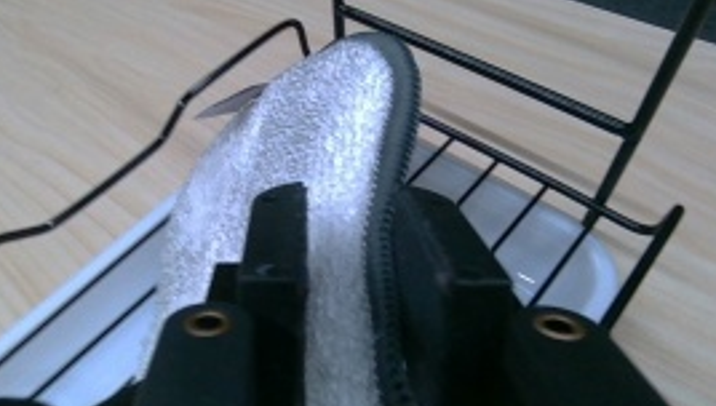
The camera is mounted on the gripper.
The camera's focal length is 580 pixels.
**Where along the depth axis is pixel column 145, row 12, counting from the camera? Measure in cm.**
32 centimetres.

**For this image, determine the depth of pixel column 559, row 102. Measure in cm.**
17 centimetres.

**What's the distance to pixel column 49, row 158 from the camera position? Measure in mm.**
251 millimetres.

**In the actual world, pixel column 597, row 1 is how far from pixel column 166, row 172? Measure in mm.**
1336 millimetres.

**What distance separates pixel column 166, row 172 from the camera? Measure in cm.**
24 centimetres.

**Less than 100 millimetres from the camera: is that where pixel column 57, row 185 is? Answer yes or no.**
No.

